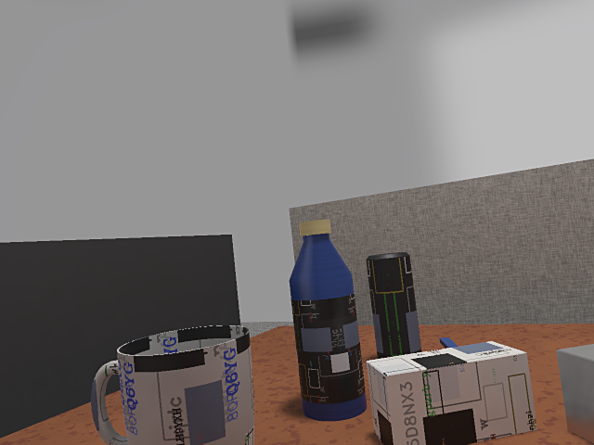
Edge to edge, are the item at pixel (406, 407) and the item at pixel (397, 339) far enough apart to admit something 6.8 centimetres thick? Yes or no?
Yes.

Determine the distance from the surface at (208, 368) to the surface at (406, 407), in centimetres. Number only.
14.1

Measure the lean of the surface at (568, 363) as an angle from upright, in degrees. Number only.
0

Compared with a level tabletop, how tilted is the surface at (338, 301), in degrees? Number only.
90

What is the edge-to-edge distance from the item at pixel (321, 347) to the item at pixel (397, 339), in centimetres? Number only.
9.1

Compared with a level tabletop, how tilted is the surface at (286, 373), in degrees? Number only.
0

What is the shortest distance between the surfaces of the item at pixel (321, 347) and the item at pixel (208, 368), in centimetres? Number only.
6.3

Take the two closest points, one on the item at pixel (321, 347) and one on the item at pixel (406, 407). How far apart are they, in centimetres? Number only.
3.8

